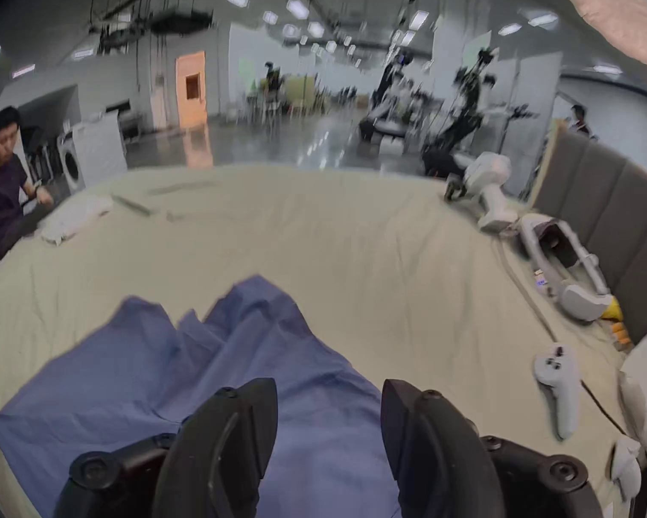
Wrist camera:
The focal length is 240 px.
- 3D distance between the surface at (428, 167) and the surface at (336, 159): 995 mm.
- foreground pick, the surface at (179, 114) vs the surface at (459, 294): The surface at (459, 294).
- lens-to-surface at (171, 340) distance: 244 mm.
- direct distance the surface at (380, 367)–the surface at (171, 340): 246 mm.
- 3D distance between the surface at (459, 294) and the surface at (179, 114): 7893 mm.
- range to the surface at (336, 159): 2564 mm.
